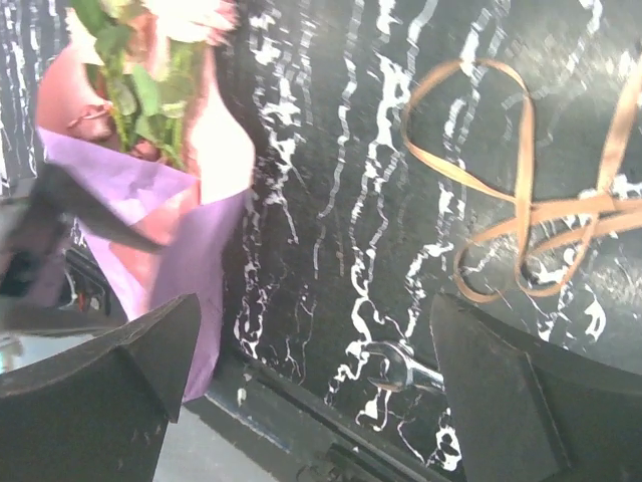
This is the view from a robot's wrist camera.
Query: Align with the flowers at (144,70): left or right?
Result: Left
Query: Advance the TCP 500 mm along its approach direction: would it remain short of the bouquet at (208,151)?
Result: No
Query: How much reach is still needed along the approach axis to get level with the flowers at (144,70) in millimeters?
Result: 325 mm
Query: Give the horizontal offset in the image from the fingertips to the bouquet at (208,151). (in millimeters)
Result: Left 113 mm
